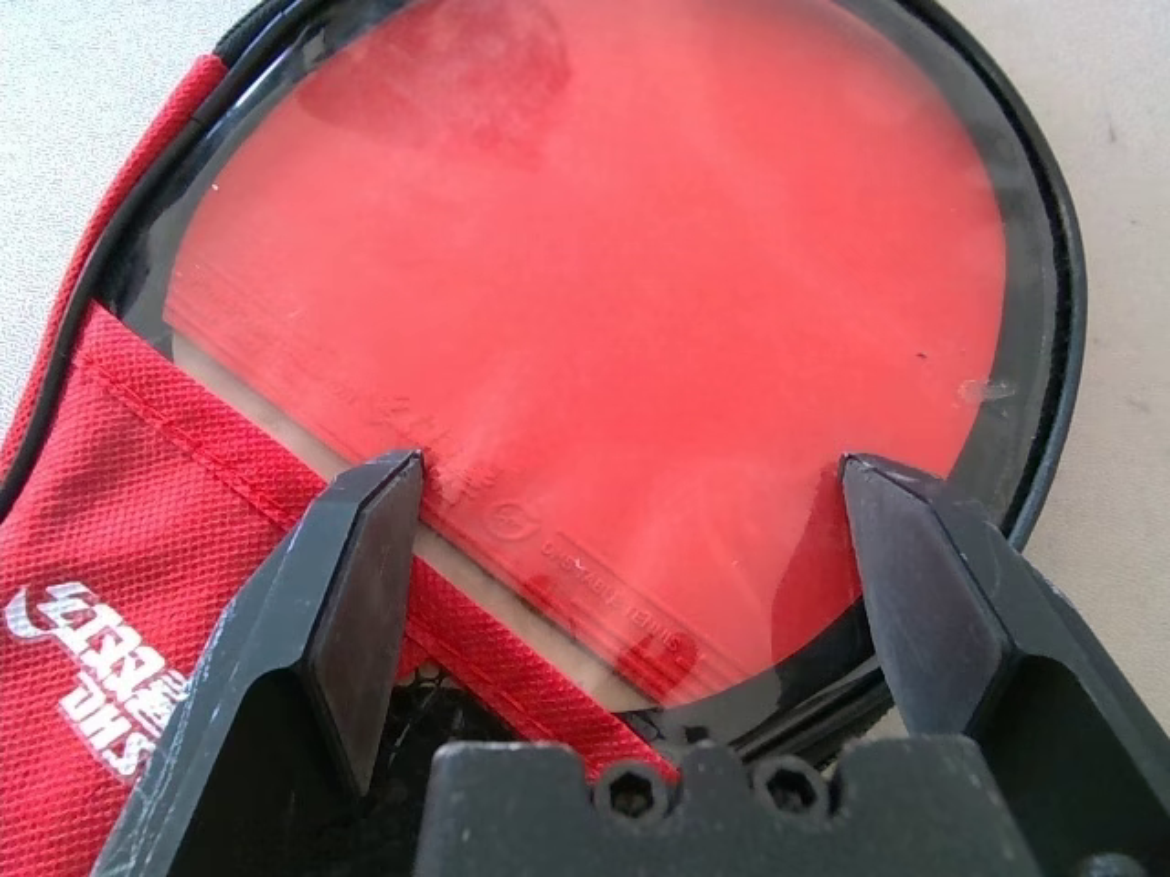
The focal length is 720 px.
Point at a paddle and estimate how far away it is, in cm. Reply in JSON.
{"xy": [622, 295], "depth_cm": 14.1}
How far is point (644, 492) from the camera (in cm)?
13.1
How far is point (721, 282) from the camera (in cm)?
14.2
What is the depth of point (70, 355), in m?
0.131
